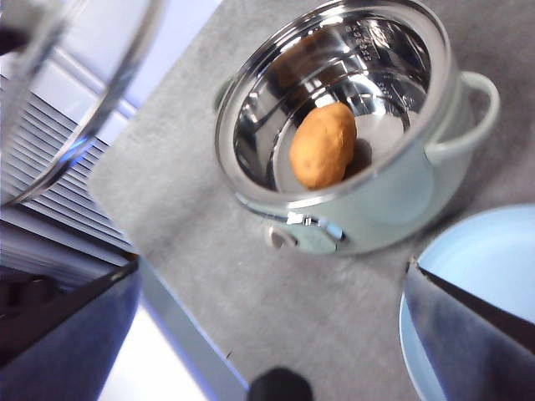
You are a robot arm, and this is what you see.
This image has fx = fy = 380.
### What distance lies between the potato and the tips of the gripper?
10.1 inches

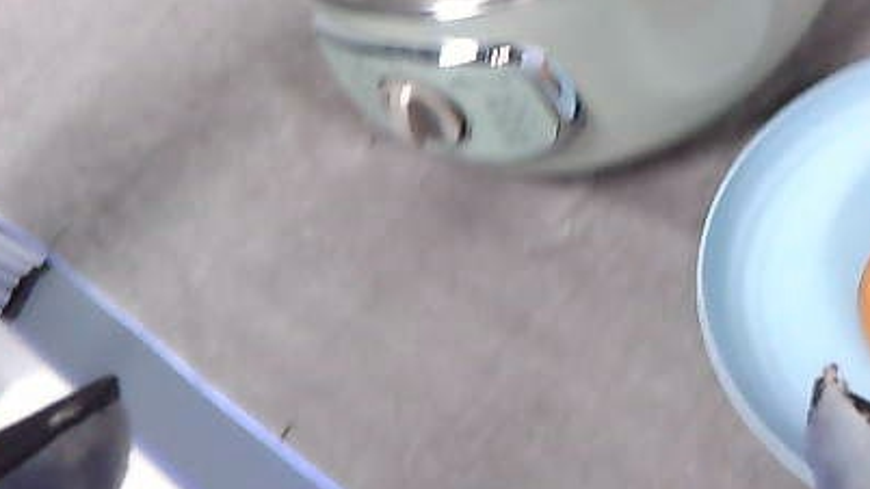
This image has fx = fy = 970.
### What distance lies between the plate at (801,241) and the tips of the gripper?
11.6 inches

